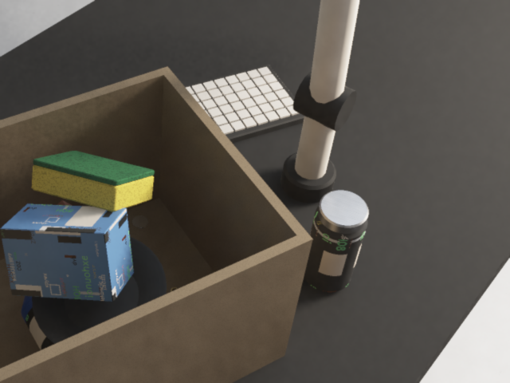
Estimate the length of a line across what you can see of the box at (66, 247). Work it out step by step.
Actual span: about 9.6 cm
Opposite edges: (64, 297), (68, 206)
Span in the image = sqrt((68 - 64)^2 + (297 - 206)^2) = 91 px
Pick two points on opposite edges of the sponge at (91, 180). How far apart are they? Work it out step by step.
Actual span: about 13.0 cm
Opposite edges: (33, 166), (151, 195)
Span in the image = sqrt((151 - 33)^2 + (195 - 166)^2) = 122 px
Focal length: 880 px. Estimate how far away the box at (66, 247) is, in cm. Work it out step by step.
Depth = focal length * actual span / span in the image = 880 * 9.6 / 91 = 92.8 cm
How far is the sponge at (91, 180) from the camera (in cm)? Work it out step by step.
Depth = focal length * actual span / span in the image = 880 * 13.0 / 122 = 93.8 cm
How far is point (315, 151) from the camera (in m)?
1.165
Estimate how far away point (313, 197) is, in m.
1.210
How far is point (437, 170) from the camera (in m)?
1.294
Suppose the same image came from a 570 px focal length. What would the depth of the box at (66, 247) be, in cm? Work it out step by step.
Depth = focal length * actual span / span in the image = 570 * 9.6 / 91 = 60.1 cm
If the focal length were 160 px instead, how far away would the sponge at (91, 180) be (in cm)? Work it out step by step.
Depth = focal length * actual span / span in the image = 160 * 13.0 / 122 = 17.0 cm
